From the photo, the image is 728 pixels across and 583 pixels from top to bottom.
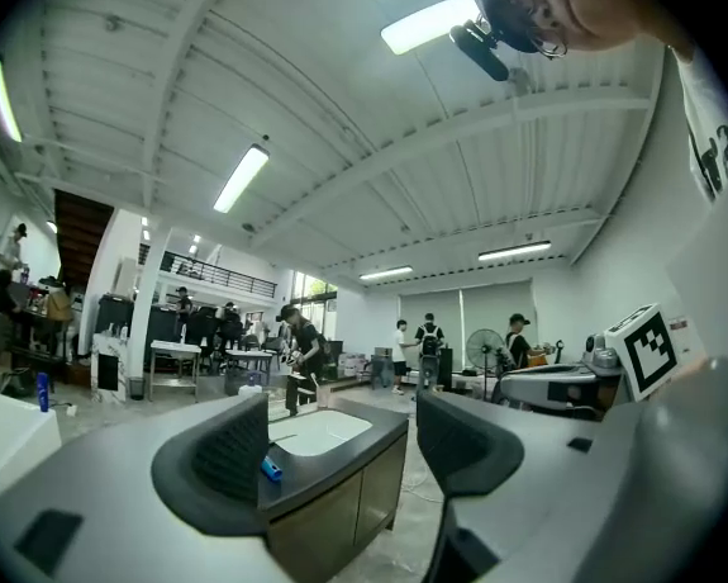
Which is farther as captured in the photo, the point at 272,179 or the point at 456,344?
the point at 456,344

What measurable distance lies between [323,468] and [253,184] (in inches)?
119.52

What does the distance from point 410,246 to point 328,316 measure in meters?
3.670

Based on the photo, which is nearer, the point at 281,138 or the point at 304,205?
the point at 281,138

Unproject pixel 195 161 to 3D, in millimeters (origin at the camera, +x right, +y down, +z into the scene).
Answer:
(-2076, -1692, 1652)

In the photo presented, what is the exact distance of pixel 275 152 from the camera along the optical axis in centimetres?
179.5

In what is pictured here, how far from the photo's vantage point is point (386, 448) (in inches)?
27.34

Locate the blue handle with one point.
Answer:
(270, 470)

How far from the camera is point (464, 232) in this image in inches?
122.44

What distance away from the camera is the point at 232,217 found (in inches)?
113.53

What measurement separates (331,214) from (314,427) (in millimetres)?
2950

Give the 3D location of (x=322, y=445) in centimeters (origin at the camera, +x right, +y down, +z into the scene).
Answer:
(-14.4, 56.4, 57.3)

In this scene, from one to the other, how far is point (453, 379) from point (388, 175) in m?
4.536

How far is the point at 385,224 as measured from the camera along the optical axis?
3.204m

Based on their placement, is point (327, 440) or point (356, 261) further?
point (356, 261)

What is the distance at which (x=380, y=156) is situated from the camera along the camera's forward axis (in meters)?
1.798

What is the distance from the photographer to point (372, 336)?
18.829 ft

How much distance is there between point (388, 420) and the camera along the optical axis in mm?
867
